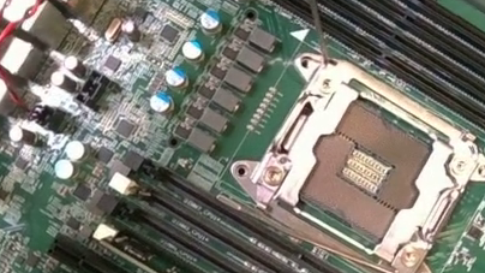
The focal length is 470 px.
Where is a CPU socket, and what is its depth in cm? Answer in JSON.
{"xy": [358, 171], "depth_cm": 21.3}
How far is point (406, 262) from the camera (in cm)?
20.7
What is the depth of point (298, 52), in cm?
21.3
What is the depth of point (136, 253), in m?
0.204
